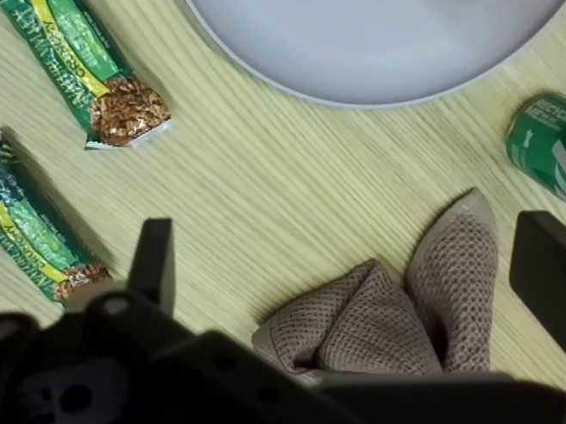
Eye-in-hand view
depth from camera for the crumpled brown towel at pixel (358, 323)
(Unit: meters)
0.440
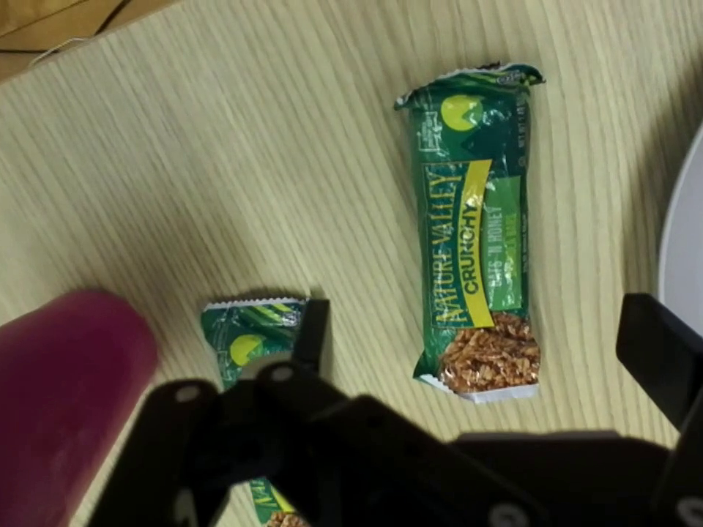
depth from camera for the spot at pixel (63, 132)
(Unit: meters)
0.224
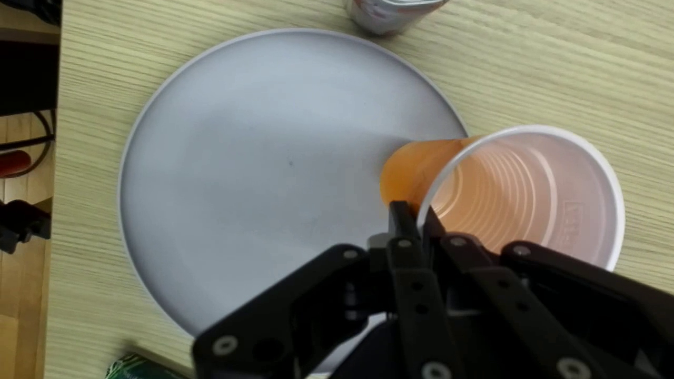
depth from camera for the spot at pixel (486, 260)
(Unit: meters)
0.115
